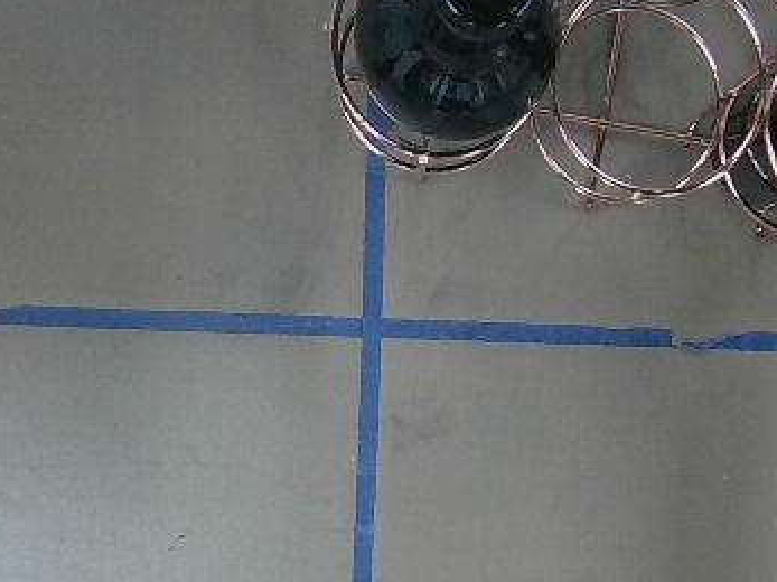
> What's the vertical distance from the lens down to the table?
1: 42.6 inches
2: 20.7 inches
2
